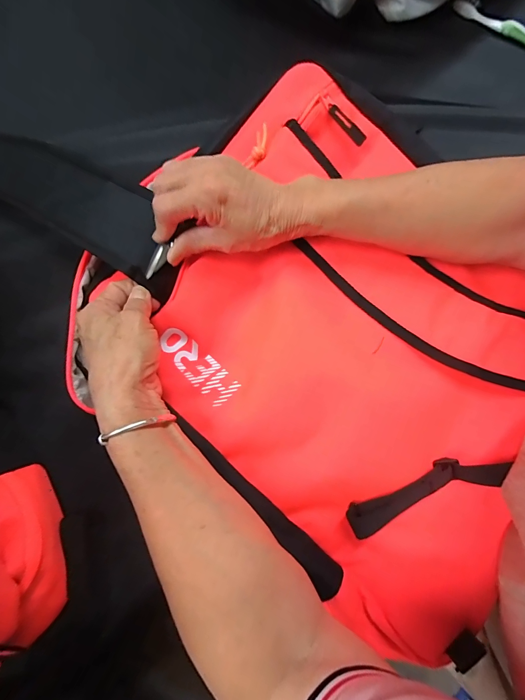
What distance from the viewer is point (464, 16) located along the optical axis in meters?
0.40

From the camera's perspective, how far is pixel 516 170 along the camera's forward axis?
9.48 inches

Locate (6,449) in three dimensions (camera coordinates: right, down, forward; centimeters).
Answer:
(-23.0, 9.2, 30.9)

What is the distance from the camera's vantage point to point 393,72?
399 millimetres

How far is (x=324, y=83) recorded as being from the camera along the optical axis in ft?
1.07

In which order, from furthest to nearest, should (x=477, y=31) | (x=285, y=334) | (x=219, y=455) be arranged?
(x=477, y=31), (x=285, y=334), (x=219, y=455)

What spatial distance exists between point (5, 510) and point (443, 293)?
431 millimetres

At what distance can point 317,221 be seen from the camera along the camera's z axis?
277 mm

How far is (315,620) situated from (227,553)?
0.258 ft

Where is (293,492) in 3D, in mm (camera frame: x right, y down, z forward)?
(31, 132, 286)

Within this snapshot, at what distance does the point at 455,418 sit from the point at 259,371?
19.4cm

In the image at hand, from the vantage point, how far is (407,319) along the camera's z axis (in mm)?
310

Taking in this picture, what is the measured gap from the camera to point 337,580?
27.8 centimetres

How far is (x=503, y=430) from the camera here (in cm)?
27.6

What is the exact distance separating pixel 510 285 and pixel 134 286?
0.38 meters

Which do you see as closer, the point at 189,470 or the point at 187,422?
the point at 189,470

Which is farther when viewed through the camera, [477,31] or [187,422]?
[477,31]

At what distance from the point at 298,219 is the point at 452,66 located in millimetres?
331

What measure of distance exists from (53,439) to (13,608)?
14.0 centimetres

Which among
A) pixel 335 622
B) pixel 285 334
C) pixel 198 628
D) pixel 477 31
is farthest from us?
pixel 477 31

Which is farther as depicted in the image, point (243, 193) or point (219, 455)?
point (219, 455)

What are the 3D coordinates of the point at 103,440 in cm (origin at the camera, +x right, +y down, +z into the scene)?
(-10.6, 6.2, 22.5)

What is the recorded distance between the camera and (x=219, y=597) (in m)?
0.18
